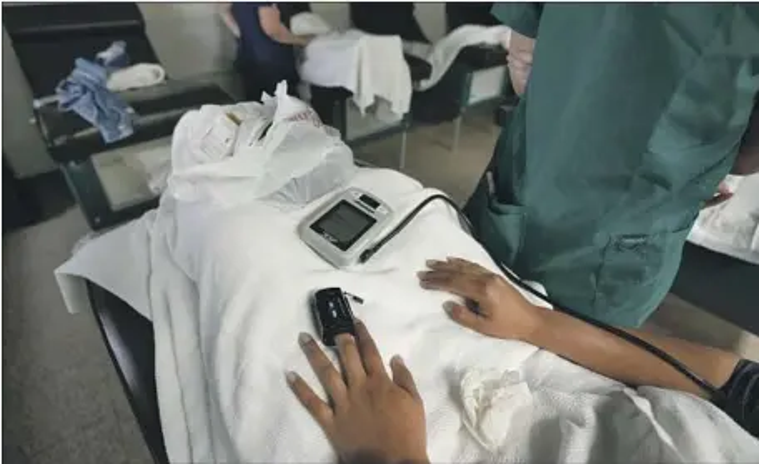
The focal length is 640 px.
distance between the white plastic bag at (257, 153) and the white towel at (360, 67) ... 1438mm
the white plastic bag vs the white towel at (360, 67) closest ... the white plastic bag
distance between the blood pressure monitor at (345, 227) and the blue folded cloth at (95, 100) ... 1373mm
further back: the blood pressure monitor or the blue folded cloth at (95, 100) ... the blue folded cloth
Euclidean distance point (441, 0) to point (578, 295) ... 2610mm
